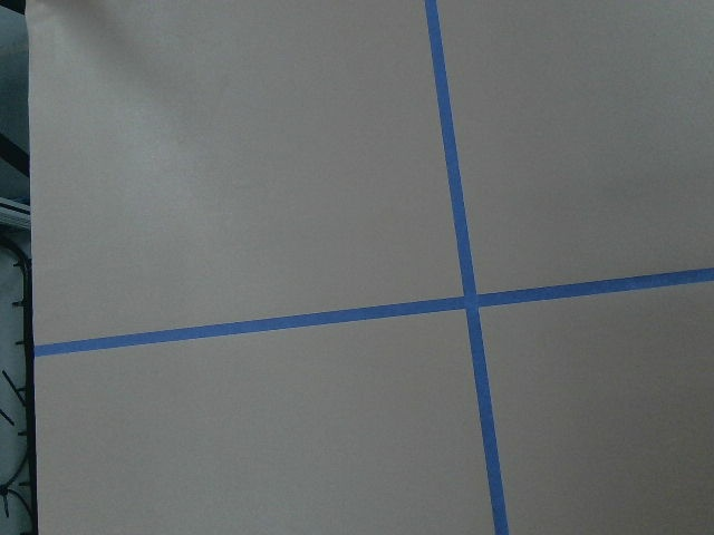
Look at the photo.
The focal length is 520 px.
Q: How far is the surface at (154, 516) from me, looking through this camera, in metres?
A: ~0.440 m.
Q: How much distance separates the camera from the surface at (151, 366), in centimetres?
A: ~45.5 cm.
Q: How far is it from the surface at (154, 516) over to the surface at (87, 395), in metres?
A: ~0.122 m.
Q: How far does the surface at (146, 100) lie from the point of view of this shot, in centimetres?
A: ~48.6 cm.
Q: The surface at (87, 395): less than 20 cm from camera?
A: No.
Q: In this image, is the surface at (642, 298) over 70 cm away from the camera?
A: No.
